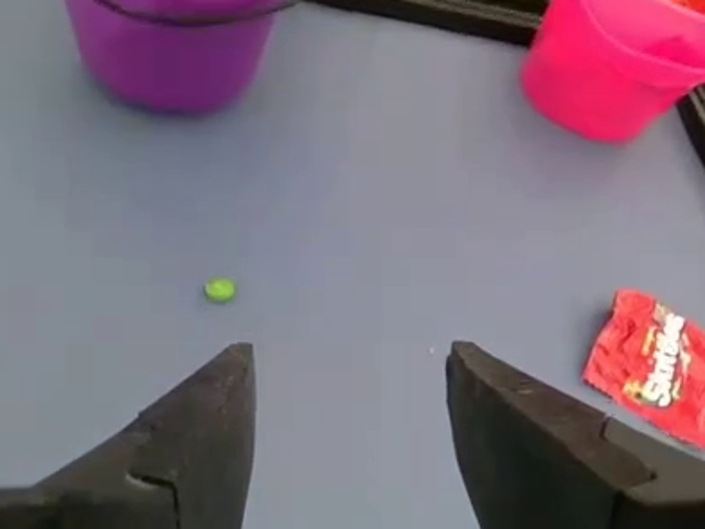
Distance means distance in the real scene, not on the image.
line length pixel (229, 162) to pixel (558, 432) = 31.2 centimeters
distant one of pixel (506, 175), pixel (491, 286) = pixel (506, 175)
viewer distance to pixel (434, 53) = 48.8 centimeters
